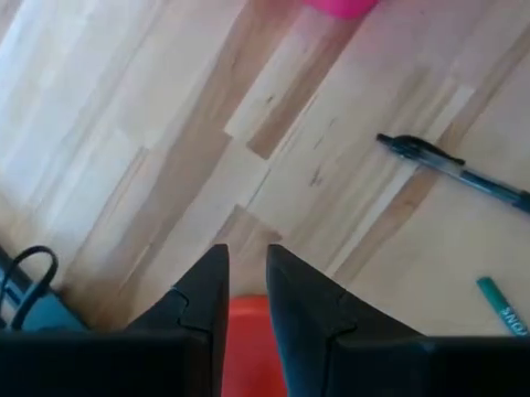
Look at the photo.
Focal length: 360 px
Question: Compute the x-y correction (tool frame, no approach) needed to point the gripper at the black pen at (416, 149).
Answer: Right: 12.0 cm, up: 0.7 cm.

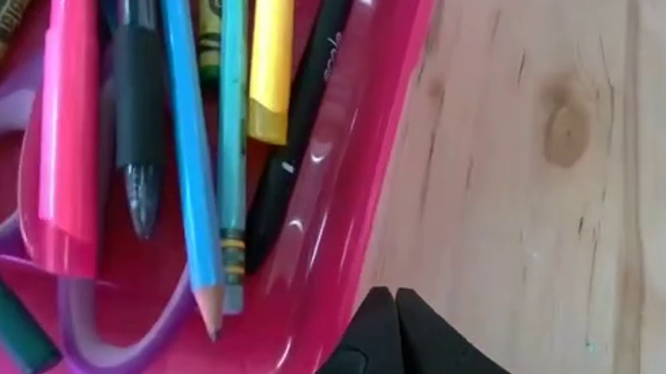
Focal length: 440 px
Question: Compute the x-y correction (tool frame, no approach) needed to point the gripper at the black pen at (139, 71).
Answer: Left: 6.4 cm, up: 5.7 cm.

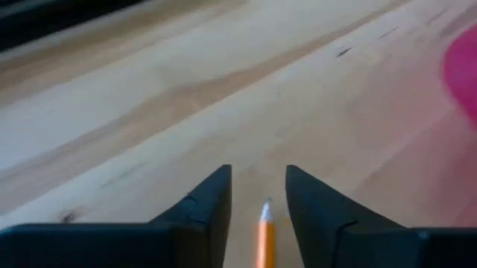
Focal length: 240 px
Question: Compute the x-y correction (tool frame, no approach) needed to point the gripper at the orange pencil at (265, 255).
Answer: Right: 0.3 cm, down: 4.5 cm.

